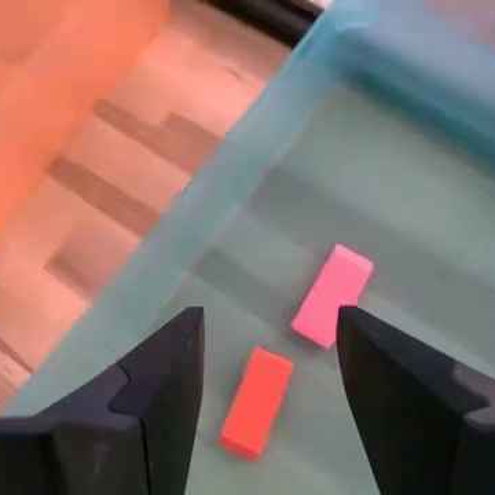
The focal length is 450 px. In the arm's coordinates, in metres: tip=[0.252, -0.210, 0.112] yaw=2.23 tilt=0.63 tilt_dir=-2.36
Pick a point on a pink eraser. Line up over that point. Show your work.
Pink eraser: at (332, 294)
Spot straight below the gripper: (277, 346)
Error right in the picture ≈ 0.027 m
Error up in the picture ≈ 0.026 m
Picture right, in the arm's axes = (cos(yaw), sin(yaw)) = (cos(2.23), sin(2.23)) = (-0.612, 0.790)
Picture up, in the arm's axes = (-sin(yaw), cos(yaw)) = (-0.790, -0.612)
Move = error right * picture right + error up * picture up = 0.027 * (-0.612, 0.790) + 0.026 * (-0.790, -0.612) = (-0.037, 0.005) m
New position = tip + move = (0.252, -0.210) + (-0.037, 0.005) = (0.215, -0.205) m
Distance to move = sqrt((-0.037)^2 + 0.005^2) = 0.037 m
Lined up before the move (within 0.02 m)? 0.037 >= 0.02, so no
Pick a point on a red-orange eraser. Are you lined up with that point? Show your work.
Red-orange eraser: at (255, 400)
Spot straight below the gripper: (277, 346)
Error right in the picture ≈ -0.012 m
Error up in the picture ≈ -0.025 m
Picture right, in the arm's axes = (cos(yaw), sin(yaw)) = (cos(2.23), sin(2.23)) = (-0.612, 0.790)
Picture up, in the arm's axes = (-sin(yaw), cos(yaw)) = (-0.790, -0.612)
Move = error right * picture right + error up * picture up = -0.012 * (-0.612, 0.790) + (-0.025) * (-0.790, -0.612) = (0.027, 0.006) m
New position = tip + move = (0.252, -0.210) + (0.027, 0.006) = (0.279, -0.204) m
Distance to move = sqrt(0.027^2 + 0.006^2) = 0.028 m
Lined up (within 0.02 m)? 0.028 >= 0.02, so no
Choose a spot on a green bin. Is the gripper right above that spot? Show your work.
Green bin: at (473, 102)
Spot straight below the gripper: (277, 346)
Error right in the picture ≈ 0.096 m
Error up in the picture ≈ 0.112 m
Picture right, in the arm's axes = (cos(yaw), sin(yaw)) = (cos(2.23), sin(2.23)) = (-0.612, 0.790)
Picture up, in the arm's axes = (-sin(yaw), cos(yaw)) = (-0.790, -0.612)
Move = error right * picture right + error up * picture up = 0.096 * (-0.612, 0.790) + 0.112 * (-0.790, -0.612) = (-0.147, 0.007) m
New position = tip + move = (0.252, -0.210) + (-0.147, 0.007) = (0.105, -0.203) m
Distance to move = sqrt((-0.147)^2 + 0.007^2) = 0.147 m
Lined up (within 0.02 m)? 0.147 >= 0.02, so no
